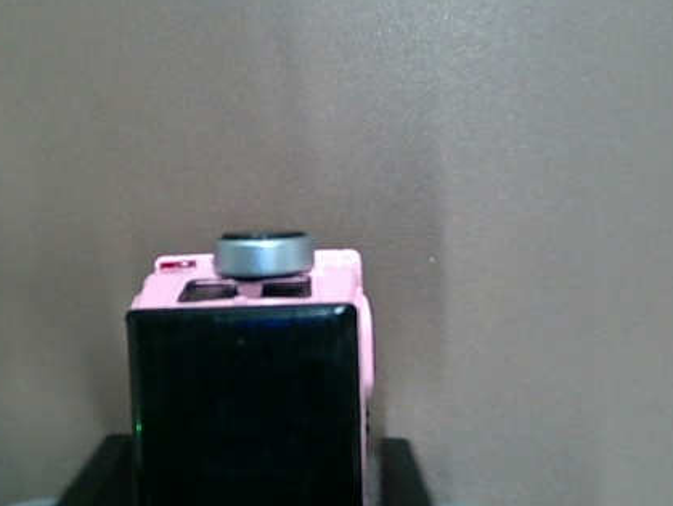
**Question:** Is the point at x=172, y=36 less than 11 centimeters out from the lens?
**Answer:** No.

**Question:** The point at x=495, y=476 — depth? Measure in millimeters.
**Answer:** 166 millimeters.

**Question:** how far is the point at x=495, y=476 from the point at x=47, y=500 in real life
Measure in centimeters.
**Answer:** 11.8 centimeters.

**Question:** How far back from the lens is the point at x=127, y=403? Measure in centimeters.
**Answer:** 15.9 centimeters.

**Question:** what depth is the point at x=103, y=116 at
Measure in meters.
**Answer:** 0.151 meters.

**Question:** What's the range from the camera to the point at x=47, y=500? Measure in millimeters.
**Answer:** 159 millimeters.

